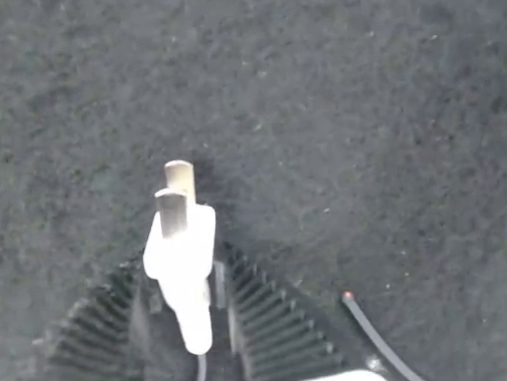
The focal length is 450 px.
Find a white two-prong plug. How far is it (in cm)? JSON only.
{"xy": [178, 252], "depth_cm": 10.3}
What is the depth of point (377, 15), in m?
0.106
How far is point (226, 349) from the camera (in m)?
0.132
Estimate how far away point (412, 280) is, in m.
0.132
